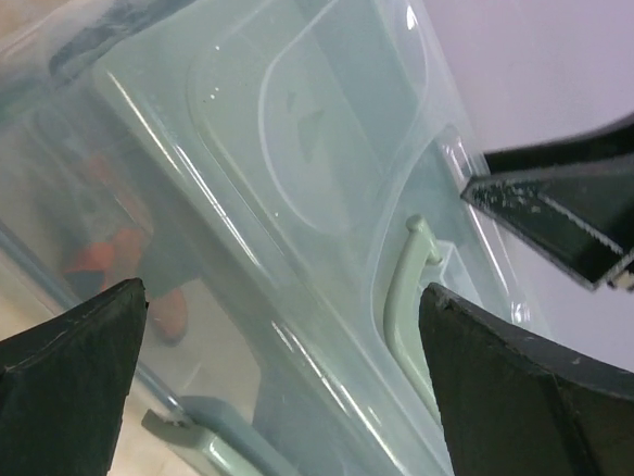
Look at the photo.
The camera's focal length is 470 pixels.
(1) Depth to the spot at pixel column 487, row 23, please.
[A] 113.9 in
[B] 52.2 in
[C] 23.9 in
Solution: [C]
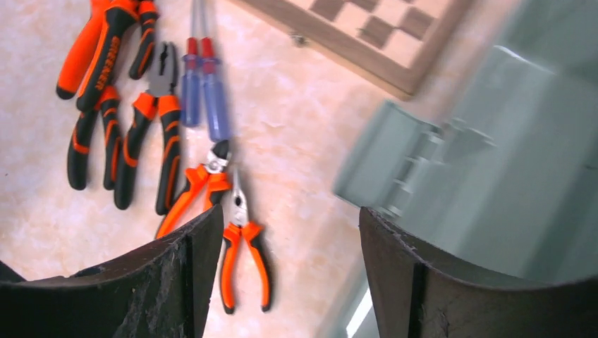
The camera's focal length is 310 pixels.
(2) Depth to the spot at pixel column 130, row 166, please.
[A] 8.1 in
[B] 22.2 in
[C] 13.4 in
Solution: [C]
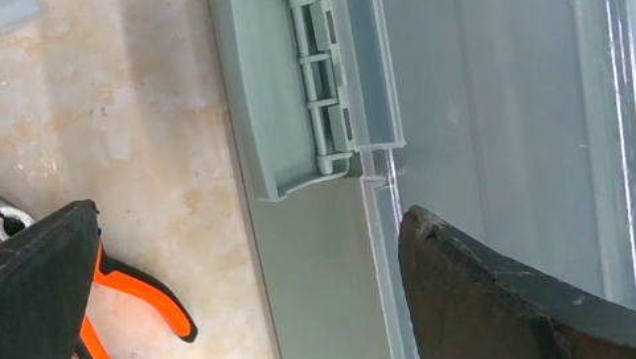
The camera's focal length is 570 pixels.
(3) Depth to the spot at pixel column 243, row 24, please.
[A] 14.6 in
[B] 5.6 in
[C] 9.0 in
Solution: [C]
